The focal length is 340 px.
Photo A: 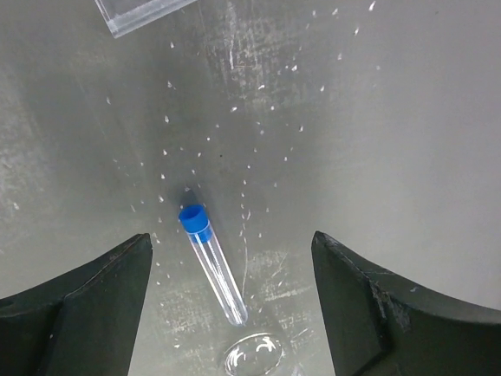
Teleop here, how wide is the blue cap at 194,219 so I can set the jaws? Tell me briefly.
Something like 1.2 centimetres.
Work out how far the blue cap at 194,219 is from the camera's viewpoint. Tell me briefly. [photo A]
Somewhere near 16.3 centimetres.
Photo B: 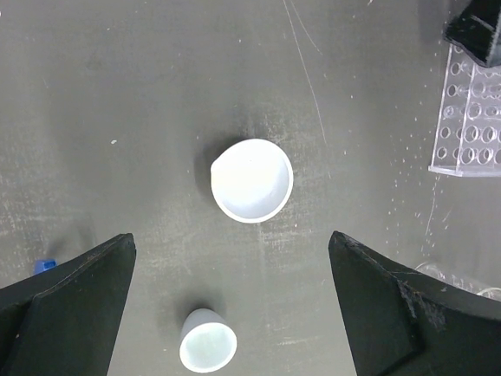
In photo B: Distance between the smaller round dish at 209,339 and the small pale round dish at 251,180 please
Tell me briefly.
Just about 13.5 centimetres.
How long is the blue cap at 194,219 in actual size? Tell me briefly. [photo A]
That's around 1.9 centimetres.
